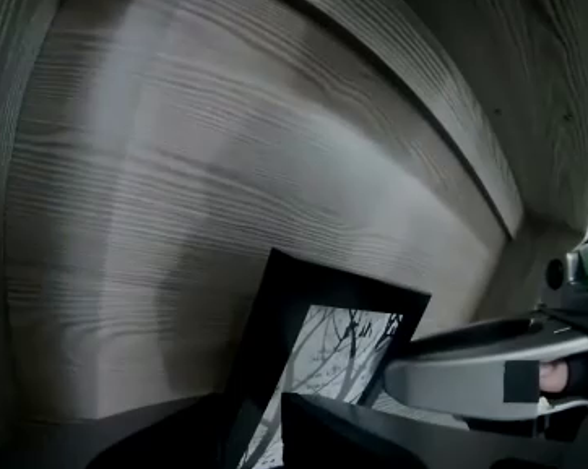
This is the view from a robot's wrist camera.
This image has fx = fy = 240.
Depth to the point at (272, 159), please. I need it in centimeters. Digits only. 13.1
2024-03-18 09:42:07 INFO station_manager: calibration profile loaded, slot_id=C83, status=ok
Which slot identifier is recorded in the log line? The recorded slot identifier is C83.
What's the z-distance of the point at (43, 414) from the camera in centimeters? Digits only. 8.0
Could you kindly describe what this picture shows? A dim, wide-angle view shows a wood-grained surface on which there is a black-bordered picture of bare branches, with dark gripper parts along the bottom and a grey and black device at the right edge.
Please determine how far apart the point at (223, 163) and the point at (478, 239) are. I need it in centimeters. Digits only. 33.8
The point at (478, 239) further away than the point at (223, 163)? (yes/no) Yes.
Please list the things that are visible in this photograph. The photograph shows wood-grained surfaces, a black-bordered rectangular object with a branch pattern, dark gripper parts, and a grey and black device with part of a hand at the right.
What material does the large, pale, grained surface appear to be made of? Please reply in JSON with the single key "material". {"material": "wood or wood-effect laminate"}
